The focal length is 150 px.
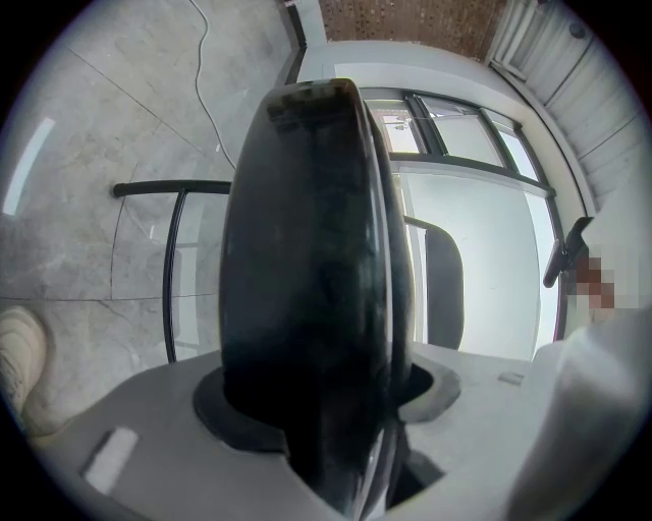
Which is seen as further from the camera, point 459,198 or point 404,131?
point 404,131

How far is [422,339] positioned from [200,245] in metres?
1.15

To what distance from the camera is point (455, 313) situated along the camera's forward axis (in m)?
0.37

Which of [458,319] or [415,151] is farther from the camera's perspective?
[415,151]

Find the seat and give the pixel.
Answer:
[305,286]

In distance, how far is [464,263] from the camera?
2.436 ft

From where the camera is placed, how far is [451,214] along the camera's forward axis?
793 mm

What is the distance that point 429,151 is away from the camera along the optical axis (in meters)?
0.86

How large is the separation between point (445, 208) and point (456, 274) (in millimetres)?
667

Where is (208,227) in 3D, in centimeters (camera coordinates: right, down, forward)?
(-44.6, -12.6, 48.8)

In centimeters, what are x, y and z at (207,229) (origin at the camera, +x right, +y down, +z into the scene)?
(-44.8, -11.8, 48.7)

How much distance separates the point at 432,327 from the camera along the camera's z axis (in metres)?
0.37

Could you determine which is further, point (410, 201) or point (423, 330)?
point (410, 201)

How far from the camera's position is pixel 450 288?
0.38 metres

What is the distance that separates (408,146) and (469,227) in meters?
0.75

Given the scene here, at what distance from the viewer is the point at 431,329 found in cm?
36.6

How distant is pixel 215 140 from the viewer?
15.05 inches

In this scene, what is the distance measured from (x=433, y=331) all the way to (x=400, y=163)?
3.026 feet
